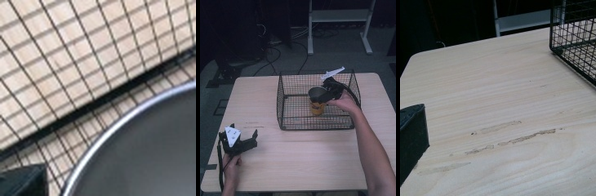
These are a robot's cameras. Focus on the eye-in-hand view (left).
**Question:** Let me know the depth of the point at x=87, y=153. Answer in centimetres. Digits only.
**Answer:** 9

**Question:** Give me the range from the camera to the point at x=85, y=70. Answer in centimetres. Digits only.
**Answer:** 30

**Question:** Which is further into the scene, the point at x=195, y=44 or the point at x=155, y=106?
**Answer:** point at x=195, y=44

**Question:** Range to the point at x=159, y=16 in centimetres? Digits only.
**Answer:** 32

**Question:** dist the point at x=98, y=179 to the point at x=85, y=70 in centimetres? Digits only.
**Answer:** 22

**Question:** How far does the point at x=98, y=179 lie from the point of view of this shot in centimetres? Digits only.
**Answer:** 9

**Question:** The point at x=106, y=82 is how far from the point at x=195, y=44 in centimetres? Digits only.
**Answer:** 7

